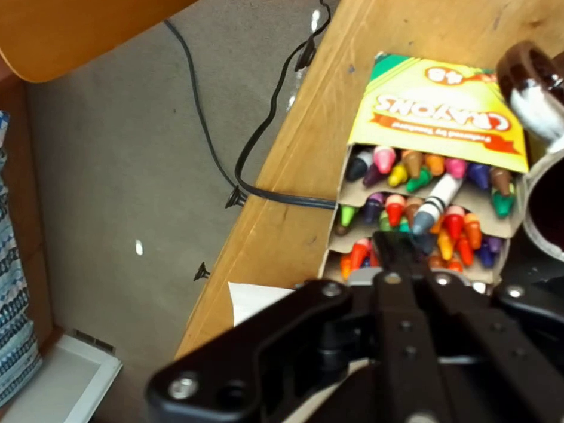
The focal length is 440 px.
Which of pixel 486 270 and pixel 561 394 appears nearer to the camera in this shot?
pixel 561 394

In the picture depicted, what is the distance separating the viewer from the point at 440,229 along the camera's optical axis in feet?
0.57

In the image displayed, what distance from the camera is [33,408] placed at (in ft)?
9.13

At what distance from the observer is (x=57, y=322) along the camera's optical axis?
2864 millimetres

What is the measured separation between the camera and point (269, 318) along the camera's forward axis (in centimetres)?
10.8

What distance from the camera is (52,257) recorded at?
2.24m

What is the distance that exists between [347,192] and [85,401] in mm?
3270

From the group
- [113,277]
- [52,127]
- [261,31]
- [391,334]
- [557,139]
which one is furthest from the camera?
[113,277]

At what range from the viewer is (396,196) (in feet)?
0.61

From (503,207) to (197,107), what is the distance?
1.23 metres

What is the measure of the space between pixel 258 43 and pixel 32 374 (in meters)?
2.60

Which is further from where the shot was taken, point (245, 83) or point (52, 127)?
point (52, 127)

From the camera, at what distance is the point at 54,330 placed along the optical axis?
2.88 meters

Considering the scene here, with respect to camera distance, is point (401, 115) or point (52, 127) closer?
point (401, 115)

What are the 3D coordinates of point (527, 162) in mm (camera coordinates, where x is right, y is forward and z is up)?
(99, 171, 20)

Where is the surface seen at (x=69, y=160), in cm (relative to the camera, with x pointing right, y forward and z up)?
(-77.7, 166.5, 18.7)

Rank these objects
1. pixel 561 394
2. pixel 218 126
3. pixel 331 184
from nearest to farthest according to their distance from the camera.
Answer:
1. pixel 561 394
2. pixel 331 184
3. pixel 218 126

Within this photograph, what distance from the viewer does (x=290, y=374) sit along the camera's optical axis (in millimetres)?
107

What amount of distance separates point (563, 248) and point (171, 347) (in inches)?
104.92

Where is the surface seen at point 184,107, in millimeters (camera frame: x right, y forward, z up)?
(-286, 1325, 309)

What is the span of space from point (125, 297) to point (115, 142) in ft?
3.54

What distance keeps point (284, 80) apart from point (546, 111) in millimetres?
1054

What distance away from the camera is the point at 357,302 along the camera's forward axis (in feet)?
0.41
